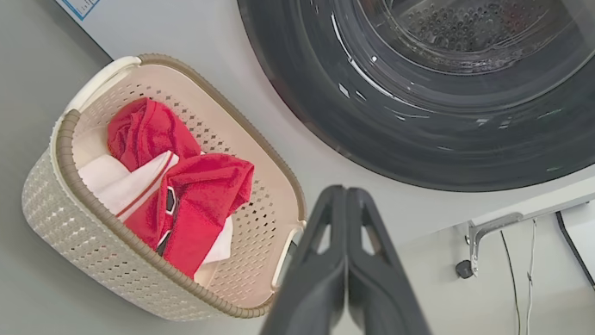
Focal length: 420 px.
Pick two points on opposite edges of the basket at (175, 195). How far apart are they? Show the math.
True size ≈ 24.0 cm
Edge pixels: (112, 290), (234, 108)
Size in pixels = sqrt((234 - 112)^2 + (290 - 108)^2) = 219 px
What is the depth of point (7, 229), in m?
0.395
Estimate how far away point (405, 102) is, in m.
0.485
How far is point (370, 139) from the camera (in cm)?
48.5
